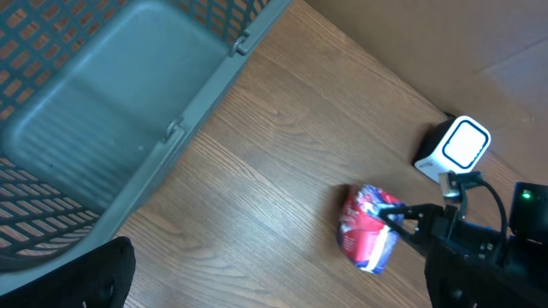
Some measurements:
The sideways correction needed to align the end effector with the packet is 15 centimeters to the right.
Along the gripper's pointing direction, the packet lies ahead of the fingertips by 28 centimeters.
